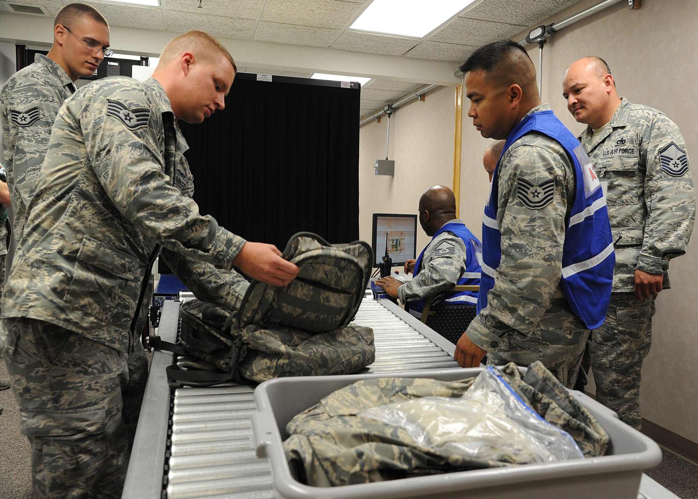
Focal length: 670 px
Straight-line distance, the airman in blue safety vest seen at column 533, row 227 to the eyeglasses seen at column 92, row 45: one hundred sixty centimetres.
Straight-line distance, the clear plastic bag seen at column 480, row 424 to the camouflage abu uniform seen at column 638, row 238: one hundred fifty-one centimetres.
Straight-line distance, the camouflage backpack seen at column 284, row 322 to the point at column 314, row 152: one hundred eighty centimetres.
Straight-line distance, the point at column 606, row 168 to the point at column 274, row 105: one hundred fifty centimetres.
